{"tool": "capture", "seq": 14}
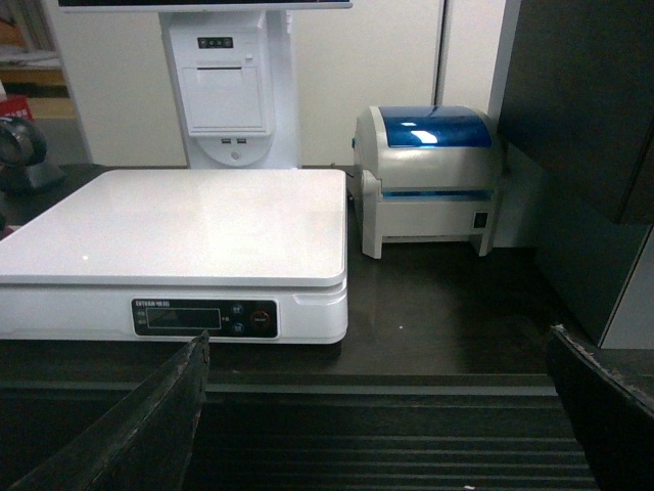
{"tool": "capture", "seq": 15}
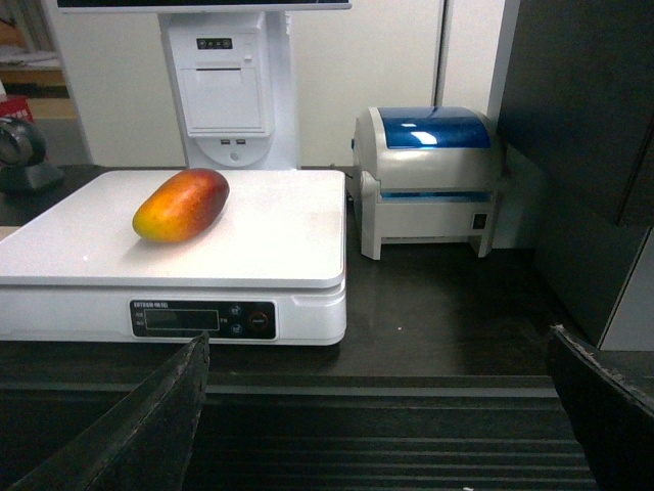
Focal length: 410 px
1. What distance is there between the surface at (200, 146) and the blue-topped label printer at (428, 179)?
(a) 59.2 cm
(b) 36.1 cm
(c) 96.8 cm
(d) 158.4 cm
(b)
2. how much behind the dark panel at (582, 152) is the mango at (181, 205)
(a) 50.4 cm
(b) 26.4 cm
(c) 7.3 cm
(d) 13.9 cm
(c)
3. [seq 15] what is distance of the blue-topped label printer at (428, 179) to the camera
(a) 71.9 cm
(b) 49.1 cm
(b)
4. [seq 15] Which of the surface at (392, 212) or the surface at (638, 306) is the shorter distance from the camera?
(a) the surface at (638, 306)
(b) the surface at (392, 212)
(a)
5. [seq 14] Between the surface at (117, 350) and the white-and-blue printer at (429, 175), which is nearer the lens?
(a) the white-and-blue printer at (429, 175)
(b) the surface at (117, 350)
(b)
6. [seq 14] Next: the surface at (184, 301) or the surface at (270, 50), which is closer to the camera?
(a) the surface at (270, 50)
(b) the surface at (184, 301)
(b)
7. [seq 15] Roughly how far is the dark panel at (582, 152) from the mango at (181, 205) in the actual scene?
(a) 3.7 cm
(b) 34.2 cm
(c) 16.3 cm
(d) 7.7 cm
(b)
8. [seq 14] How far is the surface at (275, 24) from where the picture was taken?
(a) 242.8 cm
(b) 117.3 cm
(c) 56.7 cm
(c)
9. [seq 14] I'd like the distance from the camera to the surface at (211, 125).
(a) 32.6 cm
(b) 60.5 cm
(b)
